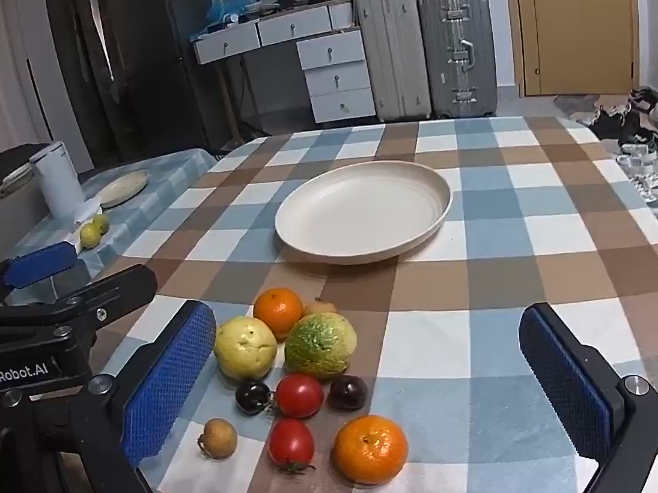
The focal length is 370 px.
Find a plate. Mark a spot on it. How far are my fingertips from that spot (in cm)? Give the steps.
Where the fingertips would meet: pixel (370, 306), depth ≈ 12.9 cm
Plate: pixel (362, 213), depth ≈ 43.4 cm
Forward = object depth − fingertip depth = 43.4 − 12.9 = 30.5 cm
Right of the fingertips ≈ -0.7 cm
Down from the fingertips ≈ -2.7 cm
Straight-line distance = √(forward² + right² + down²) = √(30.5² + (-0.7)² + (-2.7)²) = 30.6 cm
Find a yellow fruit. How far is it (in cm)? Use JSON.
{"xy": [91, 235], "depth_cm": 66.1}
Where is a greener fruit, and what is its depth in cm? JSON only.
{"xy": [321, 343], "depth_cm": 23.0}
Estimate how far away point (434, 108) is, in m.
1.96
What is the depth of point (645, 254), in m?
0.29
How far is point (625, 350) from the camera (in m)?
0.21
